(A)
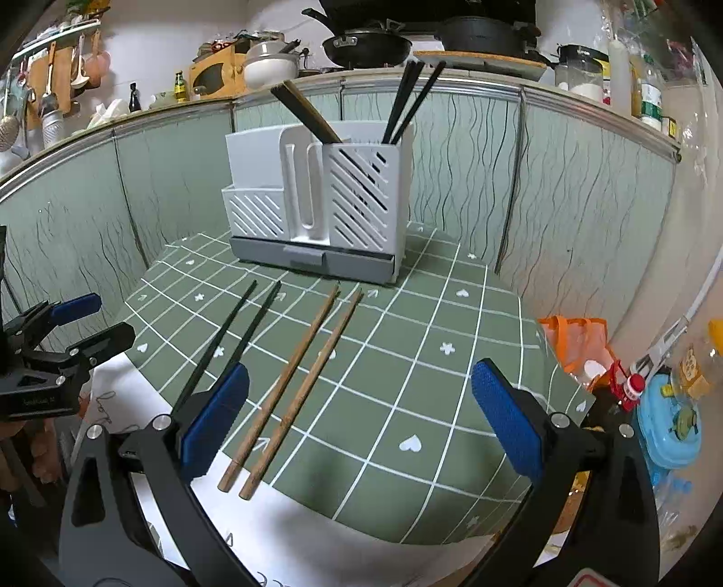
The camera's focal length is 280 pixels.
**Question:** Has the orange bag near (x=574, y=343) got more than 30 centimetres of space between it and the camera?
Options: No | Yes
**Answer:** Yes

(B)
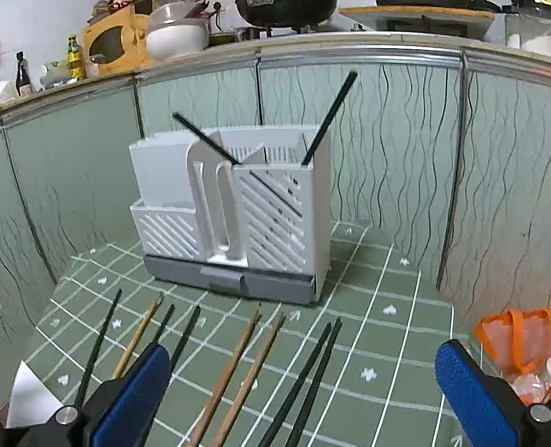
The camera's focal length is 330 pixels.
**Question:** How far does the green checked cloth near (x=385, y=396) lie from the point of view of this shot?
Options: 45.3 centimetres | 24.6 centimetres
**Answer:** 24.6 centimetres

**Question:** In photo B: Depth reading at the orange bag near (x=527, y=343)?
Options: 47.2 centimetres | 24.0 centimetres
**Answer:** 47.2 centimetres

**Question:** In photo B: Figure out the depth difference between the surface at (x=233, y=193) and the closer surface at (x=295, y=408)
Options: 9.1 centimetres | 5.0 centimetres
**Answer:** 9.1 centimetres

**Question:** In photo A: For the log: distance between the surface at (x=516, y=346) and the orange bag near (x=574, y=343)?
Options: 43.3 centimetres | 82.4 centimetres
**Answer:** 43.3 centimetres

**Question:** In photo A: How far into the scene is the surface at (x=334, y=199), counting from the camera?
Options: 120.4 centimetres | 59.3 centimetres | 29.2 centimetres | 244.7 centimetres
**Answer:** 29.2 centimetres

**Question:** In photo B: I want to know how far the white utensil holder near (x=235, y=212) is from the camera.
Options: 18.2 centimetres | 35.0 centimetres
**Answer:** 35.0 centimetres

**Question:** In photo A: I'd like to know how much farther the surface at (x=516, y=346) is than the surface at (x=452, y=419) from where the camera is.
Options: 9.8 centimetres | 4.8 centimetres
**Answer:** 4.8 centimetres

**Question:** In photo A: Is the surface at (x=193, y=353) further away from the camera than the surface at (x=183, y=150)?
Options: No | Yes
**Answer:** No

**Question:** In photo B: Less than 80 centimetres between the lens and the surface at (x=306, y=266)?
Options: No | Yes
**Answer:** Yes

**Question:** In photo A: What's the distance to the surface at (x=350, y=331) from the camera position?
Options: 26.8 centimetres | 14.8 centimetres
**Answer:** 26.8 centimetres

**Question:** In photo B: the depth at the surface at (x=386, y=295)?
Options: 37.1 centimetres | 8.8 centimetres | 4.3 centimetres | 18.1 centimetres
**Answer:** 37.1 centimetres

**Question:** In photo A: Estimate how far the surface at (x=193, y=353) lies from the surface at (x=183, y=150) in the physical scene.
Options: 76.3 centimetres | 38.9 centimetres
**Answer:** 76.3 centimetres

